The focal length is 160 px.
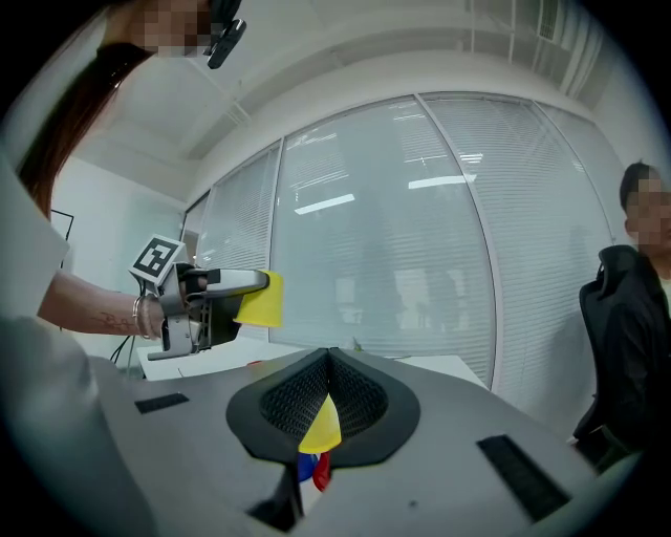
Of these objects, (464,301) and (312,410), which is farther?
(464,301)

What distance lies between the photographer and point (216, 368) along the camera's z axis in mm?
420

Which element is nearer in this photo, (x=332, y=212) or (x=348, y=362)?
(x=348, y=362)

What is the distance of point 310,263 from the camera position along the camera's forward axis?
2.603ft

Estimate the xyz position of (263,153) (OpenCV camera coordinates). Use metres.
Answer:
(-0.644, -1.069, 1.207)

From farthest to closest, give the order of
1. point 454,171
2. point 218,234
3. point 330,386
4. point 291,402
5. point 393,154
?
1. point 218,234
2. point 393,154
3. point 454,171
4. point 330,386
5. point 291,402

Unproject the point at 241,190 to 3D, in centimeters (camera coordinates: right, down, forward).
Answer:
(-81.6, -70.3, 121.4)

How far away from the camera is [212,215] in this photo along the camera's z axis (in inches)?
53.67

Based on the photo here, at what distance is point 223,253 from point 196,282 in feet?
4.012

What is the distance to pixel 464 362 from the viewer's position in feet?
1.519

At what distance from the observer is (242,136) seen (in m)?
1.468

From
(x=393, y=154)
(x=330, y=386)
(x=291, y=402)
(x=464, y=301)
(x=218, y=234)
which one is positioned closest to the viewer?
(x=291, y=402)

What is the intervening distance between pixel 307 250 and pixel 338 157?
1.956 ft

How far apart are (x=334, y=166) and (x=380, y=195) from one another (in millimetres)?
357

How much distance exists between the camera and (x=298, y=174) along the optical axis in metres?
0.942

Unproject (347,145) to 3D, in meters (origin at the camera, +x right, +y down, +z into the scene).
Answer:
(0.087, -0.768, 0.834)

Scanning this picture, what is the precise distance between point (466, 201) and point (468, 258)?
25.8cm

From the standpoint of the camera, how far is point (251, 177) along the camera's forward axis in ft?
3.909

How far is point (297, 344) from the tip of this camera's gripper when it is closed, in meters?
0.749

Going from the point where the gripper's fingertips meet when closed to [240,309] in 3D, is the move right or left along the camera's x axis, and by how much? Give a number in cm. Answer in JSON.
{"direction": "left", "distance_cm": 11.9}

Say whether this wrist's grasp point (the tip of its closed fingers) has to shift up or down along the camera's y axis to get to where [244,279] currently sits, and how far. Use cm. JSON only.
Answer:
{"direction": "up", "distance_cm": 4.0}

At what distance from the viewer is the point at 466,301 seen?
1.655ft

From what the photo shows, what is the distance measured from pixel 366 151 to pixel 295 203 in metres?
0.519

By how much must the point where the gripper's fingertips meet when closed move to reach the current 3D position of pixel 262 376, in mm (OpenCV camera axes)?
(-28, -1, -41)

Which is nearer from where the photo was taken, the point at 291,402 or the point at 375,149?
the point at 291,402

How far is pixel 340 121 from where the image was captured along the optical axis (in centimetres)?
90.4

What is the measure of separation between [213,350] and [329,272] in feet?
2.174
